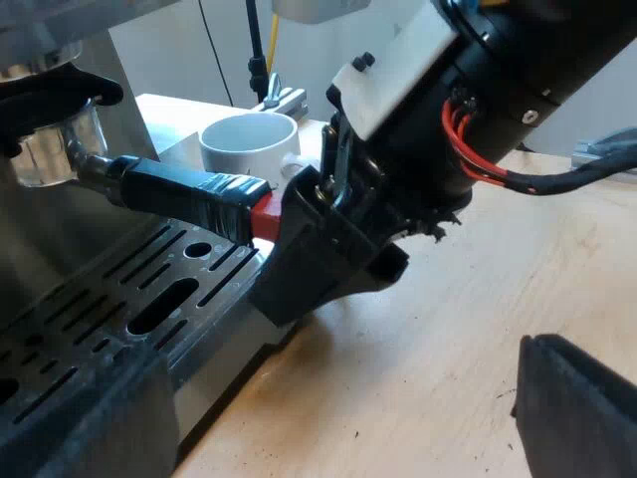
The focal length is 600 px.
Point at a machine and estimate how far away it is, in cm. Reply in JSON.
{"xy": [59, 238], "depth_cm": 39.1}
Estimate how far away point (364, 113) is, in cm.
22.4
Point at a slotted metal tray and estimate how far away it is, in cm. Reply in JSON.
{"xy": [148, 308], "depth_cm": 37.4}
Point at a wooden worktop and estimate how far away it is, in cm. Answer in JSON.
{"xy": [478, 319], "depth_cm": 42.3}
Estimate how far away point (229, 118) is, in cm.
51.8
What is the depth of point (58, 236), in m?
0.390
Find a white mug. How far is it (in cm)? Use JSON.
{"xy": [250, 139], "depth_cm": 52.7}
